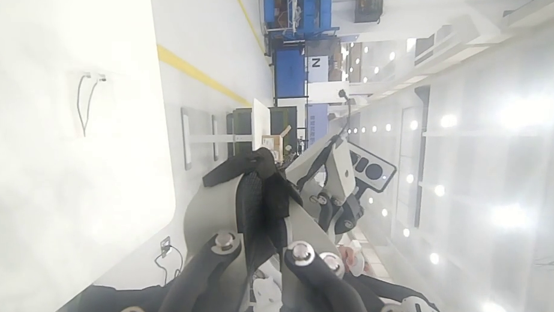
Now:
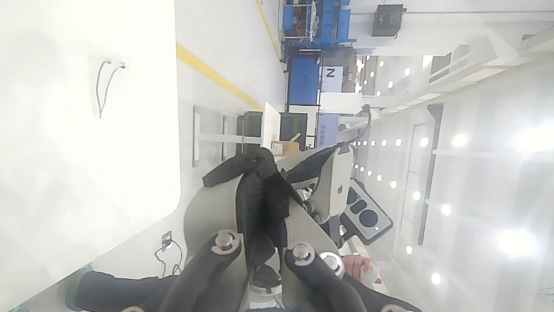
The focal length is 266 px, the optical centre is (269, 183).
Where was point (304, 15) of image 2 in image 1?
[285, 6]
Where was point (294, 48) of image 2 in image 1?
[278, 40]
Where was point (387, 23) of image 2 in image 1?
[369, 9]
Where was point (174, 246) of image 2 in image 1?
[174, 251]
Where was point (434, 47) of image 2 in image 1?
[417, 29]
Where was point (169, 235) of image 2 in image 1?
[168, 241]
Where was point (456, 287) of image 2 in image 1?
[454, 264]
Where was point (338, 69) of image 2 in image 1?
[324, 58]
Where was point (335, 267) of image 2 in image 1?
on the gripper
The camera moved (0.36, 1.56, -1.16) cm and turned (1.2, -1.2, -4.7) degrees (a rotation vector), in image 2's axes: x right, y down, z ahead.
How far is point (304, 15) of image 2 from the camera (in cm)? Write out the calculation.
Same point in image 1: (285, 6)
Lens distortion: small
With the camera's turn undone = (285, 6) rotated by (-1.2, 1.2, 4.7) degrees = (304, 16)
Disparity in y = 16 - 15 = 1 px, too small to triangulate
Depth ≈ 557.4 cm
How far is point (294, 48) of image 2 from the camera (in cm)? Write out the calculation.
Same point in image 1: (278, 40)
Lens distortion: small
With the camera's turn undone = (278, 40) rotated by (-1.2, 1.2, 4.7) degrees = (295, 48)
Disparity in x = 295 - 294 = 1 px, too small to triangulate
Depth ≈ 590.7 cm
